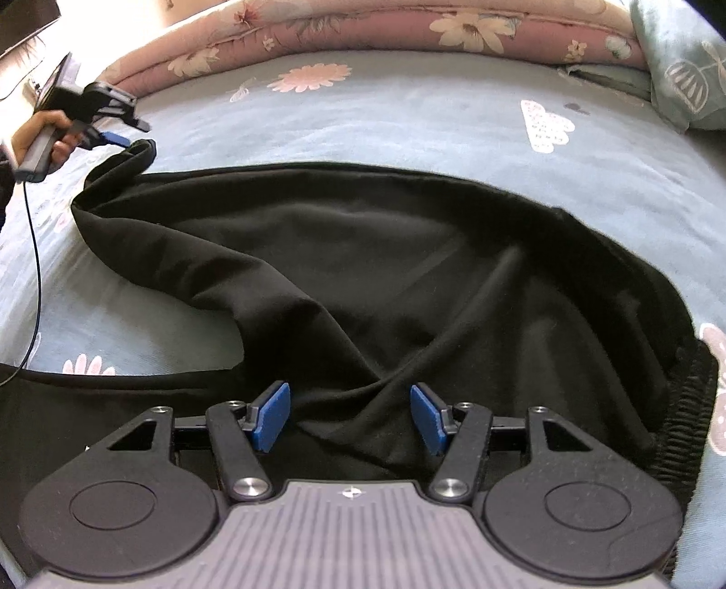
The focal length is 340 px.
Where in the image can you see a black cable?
[38, 271]

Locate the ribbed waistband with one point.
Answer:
(684,407)

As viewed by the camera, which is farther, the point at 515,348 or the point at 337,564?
the point at 515,348

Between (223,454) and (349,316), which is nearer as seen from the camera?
(223,454)

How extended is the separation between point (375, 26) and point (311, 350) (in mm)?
666

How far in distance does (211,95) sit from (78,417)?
0.616m

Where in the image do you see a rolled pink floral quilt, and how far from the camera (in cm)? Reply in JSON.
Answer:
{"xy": [363, 27], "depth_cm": 50.0}

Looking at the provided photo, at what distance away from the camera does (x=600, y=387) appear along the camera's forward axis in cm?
15.5

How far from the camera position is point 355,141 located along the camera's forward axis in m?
0.324

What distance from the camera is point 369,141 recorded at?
1.052 feet

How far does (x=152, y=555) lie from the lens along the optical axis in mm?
37

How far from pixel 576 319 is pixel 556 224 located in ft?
0.210

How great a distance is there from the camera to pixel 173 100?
581mm

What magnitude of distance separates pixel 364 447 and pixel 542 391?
0.098m

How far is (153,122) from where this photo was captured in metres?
0.523

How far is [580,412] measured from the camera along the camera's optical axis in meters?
0.151

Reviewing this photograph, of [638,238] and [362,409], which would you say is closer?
[362,409]

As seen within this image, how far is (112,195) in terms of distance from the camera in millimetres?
323

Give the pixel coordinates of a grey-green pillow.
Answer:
[681, 59]

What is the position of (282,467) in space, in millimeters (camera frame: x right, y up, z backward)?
(-38, -79, -157)

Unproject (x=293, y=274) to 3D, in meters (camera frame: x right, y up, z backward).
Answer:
(-0.046, 0.028, -0.239)
